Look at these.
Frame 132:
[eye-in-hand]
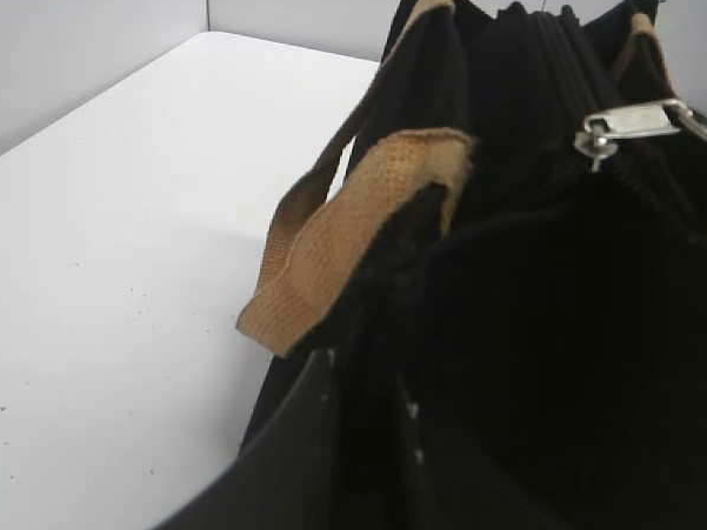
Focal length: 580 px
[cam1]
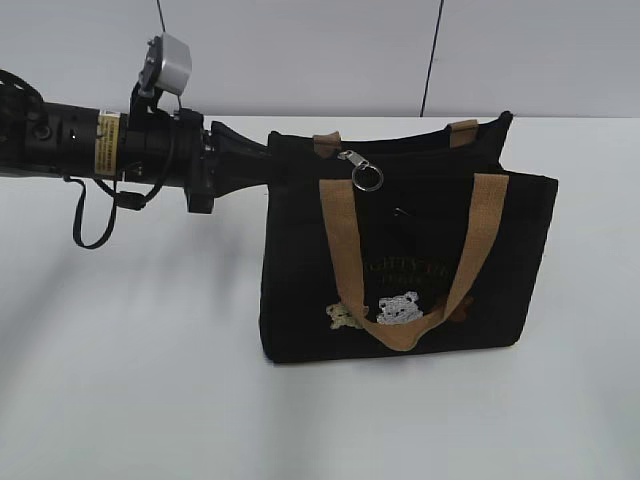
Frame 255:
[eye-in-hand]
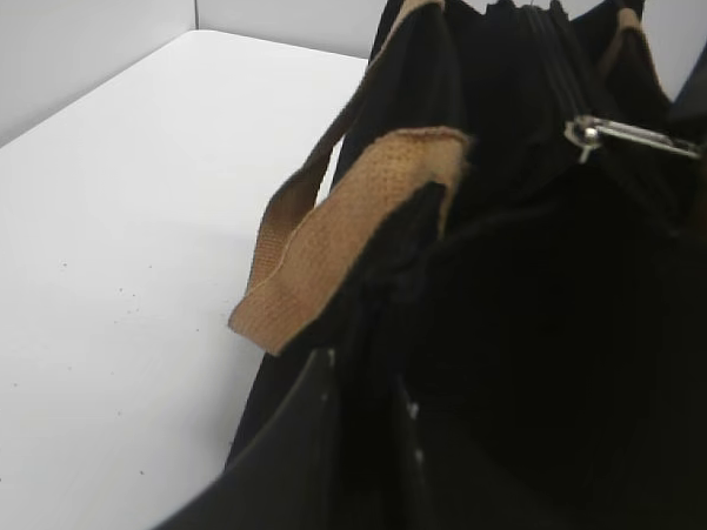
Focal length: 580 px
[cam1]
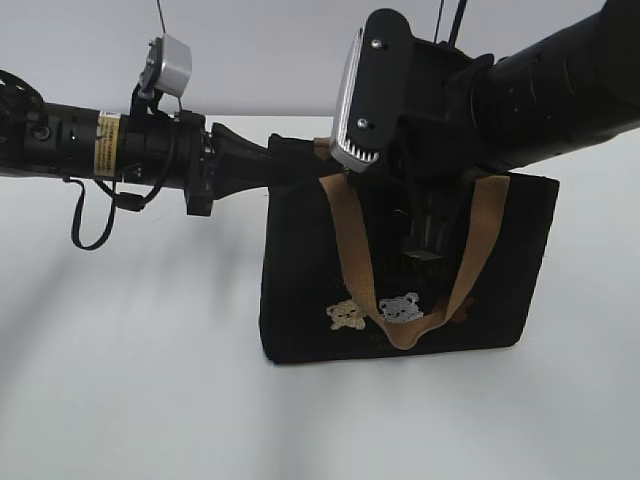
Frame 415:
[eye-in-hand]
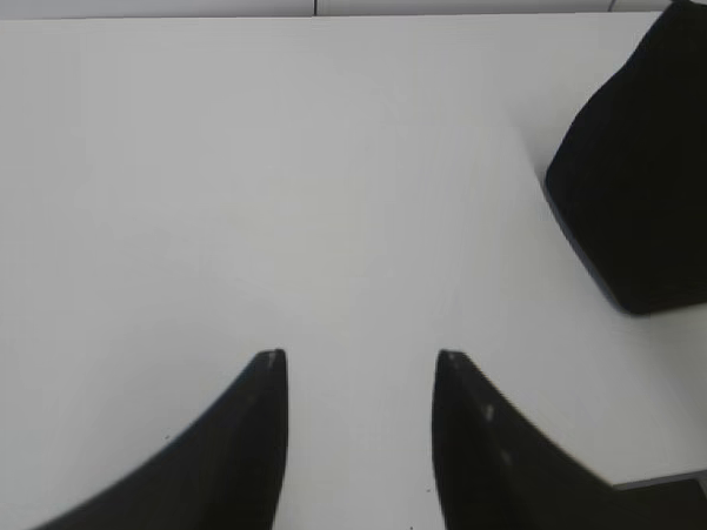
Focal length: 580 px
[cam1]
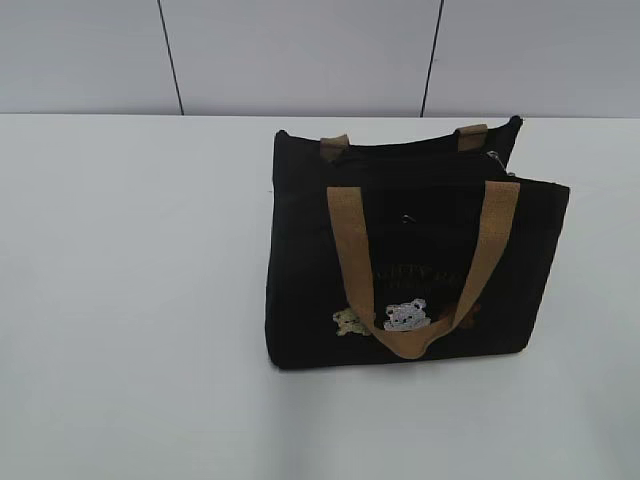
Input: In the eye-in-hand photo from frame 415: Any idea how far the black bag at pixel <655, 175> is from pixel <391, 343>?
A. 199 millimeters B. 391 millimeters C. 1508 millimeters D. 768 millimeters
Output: A
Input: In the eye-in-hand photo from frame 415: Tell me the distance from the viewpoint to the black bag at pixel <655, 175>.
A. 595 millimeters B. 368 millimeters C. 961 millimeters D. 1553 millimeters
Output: B
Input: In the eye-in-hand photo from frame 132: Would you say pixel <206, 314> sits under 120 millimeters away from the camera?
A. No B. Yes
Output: A
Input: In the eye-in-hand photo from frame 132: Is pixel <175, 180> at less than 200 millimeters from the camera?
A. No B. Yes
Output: A
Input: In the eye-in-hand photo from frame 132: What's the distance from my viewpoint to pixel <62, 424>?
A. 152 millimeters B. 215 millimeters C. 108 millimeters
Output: B
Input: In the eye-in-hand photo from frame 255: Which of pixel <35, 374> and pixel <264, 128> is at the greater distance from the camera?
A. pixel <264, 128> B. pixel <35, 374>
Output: A
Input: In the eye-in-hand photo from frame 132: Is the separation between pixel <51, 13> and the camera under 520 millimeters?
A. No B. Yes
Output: B
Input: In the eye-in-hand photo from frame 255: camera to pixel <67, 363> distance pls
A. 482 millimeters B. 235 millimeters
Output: B
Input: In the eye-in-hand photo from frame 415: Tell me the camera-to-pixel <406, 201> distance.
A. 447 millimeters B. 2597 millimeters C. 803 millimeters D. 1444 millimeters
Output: A
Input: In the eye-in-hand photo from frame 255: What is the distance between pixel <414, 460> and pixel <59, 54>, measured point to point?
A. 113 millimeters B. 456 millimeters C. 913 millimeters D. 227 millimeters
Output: B
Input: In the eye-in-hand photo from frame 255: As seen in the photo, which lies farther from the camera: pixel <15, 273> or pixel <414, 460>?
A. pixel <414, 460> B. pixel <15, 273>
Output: B
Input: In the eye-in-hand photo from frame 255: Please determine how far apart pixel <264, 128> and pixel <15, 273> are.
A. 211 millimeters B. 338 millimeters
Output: A
